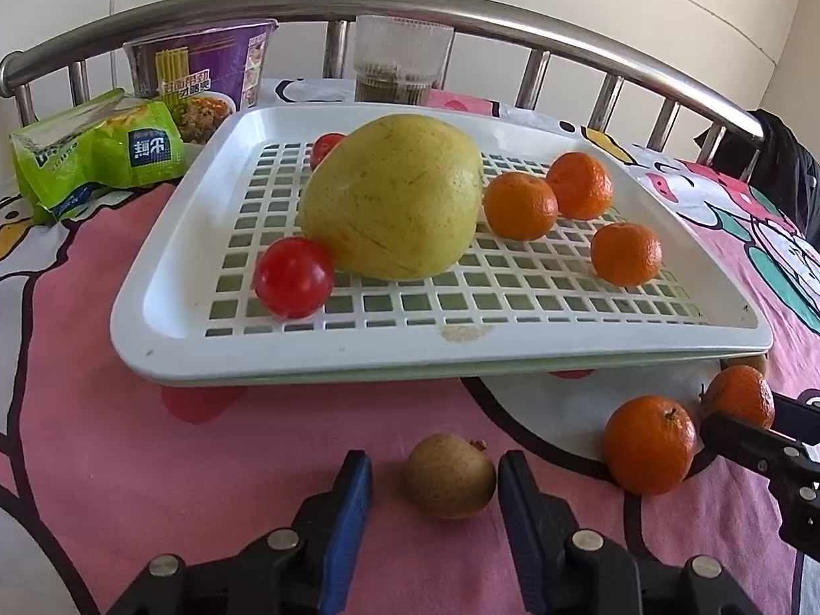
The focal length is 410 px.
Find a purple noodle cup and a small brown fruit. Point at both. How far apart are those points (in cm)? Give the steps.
Purple noodle cup: at (198, 76), depth ≈ 20.9 cm
Small brown fruit: at (447, 474), depth ≈ 11.2 cm
Gap across the image ≈ 29.5 cm
Depth gap = 20.9 - 11.2 = 9.7 cm
Straight-line distance = √(gap across the image² + depth gap²) = √(29.5² + 9.7²) = 31.1 cm
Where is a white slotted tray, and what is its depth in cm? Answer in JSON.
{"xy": [334, 356], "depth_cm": 11.0}
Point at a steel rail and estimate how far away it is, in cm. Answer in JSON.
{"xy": [507, 24], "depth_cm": 41.1}
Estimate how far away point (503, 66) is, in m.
1.273
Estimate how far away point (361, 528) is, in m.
0.104
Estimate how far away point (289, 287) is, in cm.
13.3
